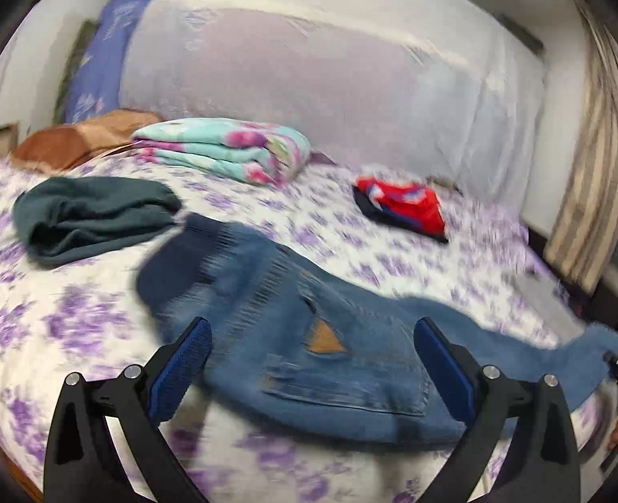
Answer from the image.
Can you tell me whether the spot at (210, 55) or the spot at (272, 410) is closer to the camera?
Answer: spot at (272, 410)
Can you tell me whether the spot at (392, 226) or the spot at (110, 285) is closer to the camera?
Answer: spot at (110, 285)
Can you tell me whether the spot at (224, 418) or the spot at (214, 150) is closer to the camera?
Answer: spot at (224, 418)
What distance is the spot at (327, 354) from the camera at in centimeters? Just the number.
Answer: 14.9
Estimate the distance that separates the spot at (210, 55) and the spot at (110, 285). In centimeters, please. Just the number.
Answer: 96.1
